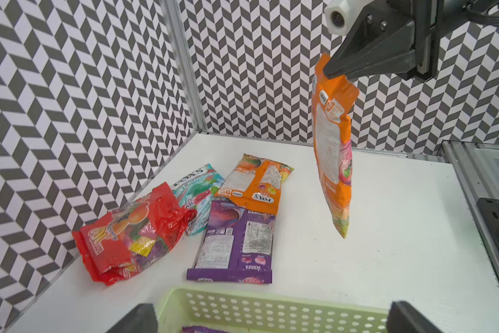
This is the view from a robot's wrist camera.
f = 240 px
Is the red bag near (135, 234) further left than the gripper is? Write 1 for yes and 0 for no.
1

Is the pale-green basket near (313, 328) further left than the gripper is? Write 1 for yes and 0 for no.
0

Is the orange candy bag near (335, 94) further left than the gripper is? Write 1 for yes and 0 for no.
0

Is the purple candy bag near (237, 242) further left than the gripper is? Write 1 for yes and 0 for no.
1

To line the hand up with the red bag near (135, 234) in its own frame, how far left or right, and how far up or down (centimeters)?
20.5 cm left, 18.4 cm down.

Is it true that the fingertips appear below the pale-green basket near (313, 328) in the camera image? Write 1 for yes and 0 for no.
0.

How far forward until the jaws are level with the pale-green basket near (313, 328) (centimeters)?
Roughly 12.5 cm.

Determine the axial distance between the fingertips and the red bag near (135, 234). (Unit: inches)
9.9 in forward.

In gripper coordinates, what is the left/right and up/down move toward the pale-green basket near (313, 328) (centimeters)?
6.4 cm right, 21.0 cm down.

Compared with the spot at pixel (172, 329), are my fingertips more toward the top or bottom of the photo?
Top.

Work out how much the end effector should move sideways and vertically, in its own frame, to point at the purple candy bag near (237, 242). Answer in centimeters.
3.9 cm left, 21.5 cm down.

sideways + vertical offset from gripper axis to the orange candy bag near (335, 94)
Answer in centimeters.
7.7 cm right, 3.8 cm up.

